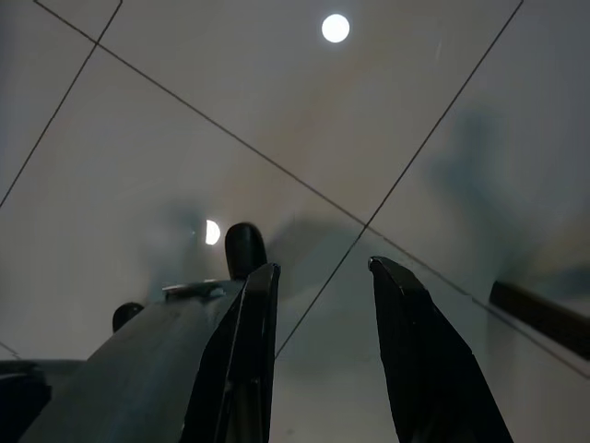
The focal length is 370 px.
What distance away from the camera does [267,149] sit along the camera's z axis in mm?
664

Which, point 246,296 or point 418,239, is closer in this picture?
point 246,296

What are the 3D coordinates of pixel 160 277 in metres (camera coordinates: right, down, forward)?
(-0.247, 0.116, 0.684)

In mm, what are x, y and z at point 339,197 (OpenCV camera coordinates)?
(81, -29, 664)

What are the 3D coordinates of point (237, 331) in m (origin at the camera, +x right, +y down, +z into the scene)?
(-0.012, 0.024, 0.077)

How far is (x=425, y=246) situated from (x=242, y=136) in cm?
38.5

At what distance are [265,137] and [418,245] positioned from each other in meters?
0.337

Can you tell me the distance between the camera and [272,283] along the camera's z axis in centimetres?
9.3

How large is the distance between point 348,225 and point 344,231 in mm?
12

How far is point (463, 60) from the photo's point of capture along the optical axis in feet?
2.148

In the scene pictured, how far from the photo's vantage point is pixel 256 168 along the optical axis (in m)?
0.666

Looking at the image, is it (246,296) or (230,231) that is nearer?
(246,296)

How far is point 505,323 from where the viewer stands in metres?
0.696

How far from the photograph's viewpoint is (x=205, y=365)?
7.1cm

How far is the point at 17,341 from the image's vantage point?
27.45 inches

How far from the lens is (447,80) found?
656 mm

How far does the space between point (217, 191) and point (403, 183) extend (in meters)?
0.335

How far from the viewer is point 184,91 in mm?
668

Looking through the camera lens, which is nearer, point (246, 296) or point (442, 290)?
point (246, 296)

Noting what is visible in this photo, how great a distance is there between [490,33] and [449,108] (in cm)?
15.1

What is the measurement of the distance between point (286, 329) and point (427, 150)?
1.348 feet
